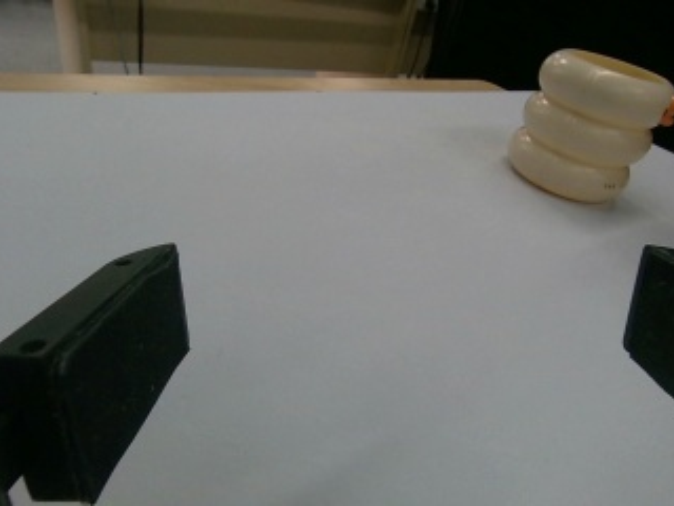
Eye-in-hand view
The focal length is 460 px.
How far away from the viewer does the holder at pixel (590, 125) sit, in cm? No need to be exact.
33 centimetres.
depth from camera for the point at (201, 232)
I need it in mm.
235 millimetres.
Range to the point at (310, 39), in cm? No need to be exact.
166 centimetres.
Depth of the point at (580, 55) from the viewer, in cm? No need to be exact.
36 centimetres.
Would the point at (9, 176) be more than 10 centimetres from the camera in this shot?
Yes.
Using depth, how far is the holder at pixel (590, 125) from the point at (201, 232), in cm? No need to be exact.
28 centimetres.
